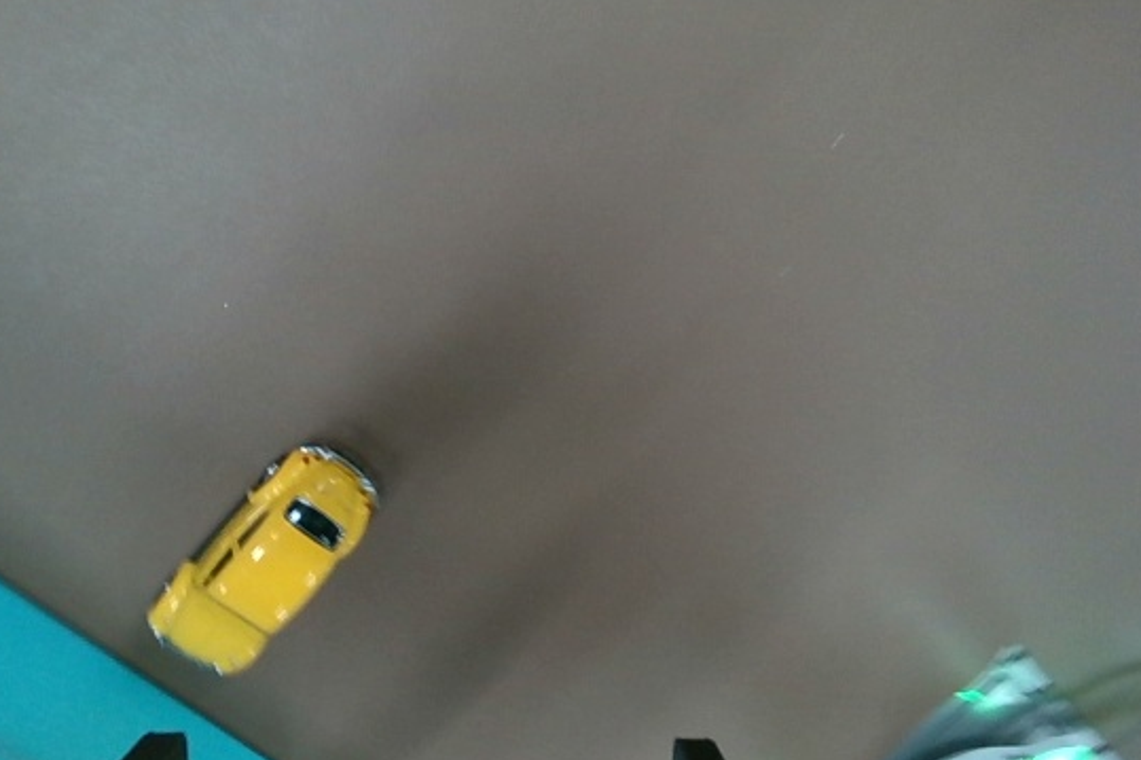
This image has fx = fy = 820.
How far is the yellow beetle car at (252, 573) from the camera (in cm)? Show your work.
Real size ~ 10.7 cm
Edge pixels: (182, 652), (353, 461)
Size in the image = sqrt((353 - 182)**2 + (652 - 461)**2) = 256 px
Depth = focal length * real size / size in the image = 820 * 10.7 / 256 = 34.3 cm
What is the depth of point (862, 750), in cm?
48.3
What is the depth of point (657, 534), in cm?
40.0
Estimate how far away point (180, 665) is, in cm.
36.8
